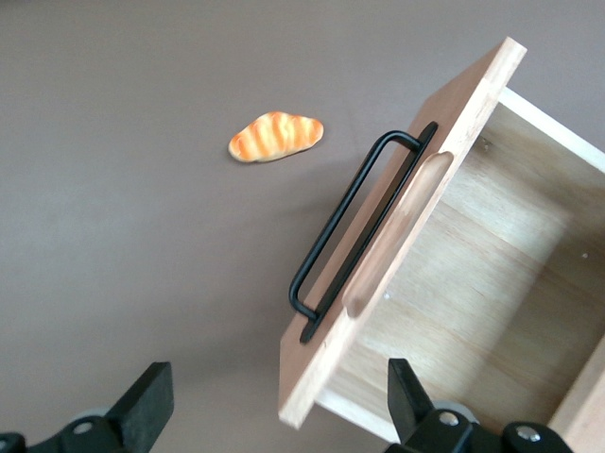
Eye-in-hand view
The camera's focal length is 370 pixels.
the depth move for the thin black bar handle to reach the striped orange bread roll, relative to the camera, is farther
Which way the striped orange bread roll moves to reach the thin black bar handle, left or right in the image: right.
